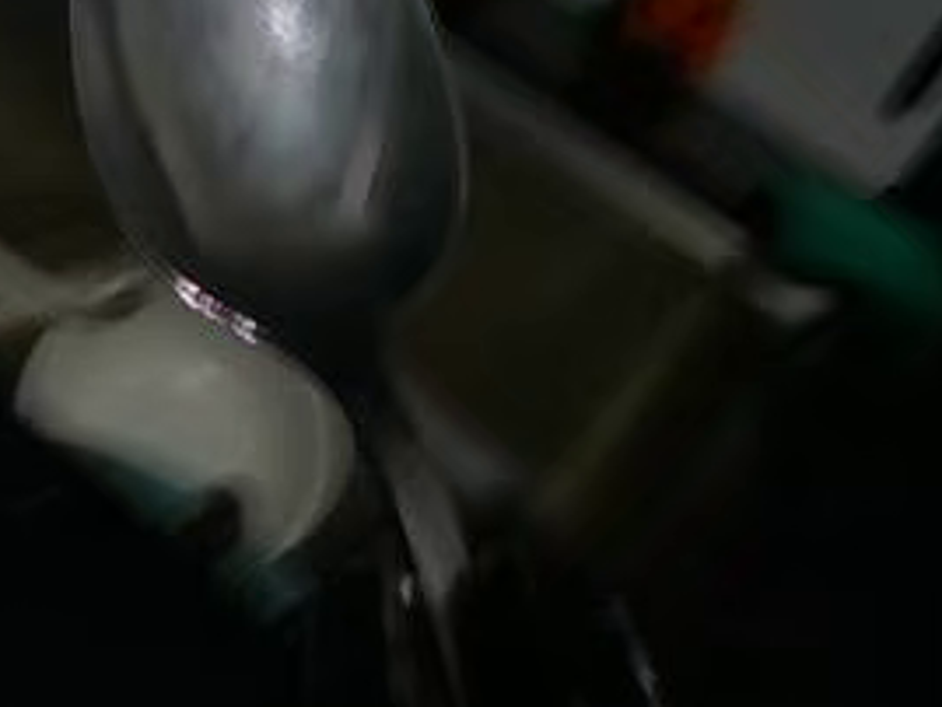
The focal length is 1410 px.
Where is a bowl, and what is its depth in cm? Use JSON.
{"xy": [187, 414], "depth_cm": 63.9}
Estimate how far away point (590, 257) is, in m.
0.787
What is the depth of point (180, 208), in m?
0.133
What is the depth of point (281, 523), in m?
0.597
